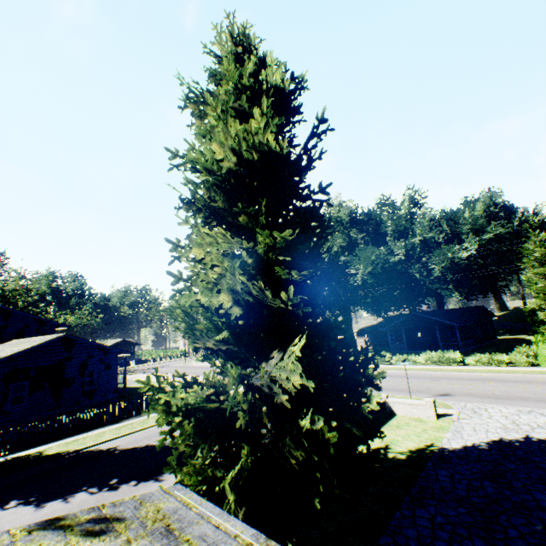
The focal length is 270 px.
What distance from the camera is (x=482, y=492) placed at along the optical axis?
27.1 feet

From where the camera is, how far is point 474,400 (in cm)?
1652

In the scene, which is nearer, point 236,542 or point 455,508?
point 236,542

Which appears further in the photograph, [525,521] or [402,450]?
[402,450]

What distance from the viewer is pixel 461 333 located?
40.5 metres

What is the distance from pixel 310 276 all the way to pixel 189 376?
2795cm

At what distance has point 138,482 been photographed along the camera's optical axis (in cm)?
1086

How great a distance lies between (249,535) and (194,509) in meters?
0.81

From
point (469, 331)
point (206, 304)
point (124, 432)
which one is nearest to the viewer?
point (206, 304)

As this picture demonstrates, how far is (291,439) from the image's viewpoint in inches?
232

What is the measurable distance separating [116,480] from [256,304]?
10.4 metres

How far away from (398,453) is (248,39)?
650 inches

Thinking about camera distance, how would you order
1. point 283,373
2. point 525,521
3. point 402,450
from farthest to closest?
1. point 402,450
2. point 525,521
3. point 283,373

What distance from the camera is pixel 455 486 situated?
8.66 meters

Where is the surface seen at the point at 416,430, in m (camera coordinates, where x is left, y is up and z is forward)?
(-6.92, -7.58, 13.15)

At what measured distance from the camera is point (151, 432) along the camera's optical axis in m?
16.6

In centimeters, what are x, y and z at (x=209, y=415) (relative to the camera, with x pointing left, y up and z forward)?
(161, -360, 692)

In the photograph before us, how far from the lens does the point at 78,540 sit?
8.19 ft

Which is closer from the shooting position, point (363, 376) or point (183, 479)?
point (183, 479)

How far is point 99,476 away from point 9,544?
12.3 metres

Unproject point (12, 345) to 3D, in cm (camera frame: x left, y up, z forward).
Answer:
(2065, -578, 2162)

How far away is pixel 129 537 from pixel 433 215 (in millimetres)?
62010

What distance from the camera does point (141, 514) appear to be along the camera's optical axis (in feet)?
9.74
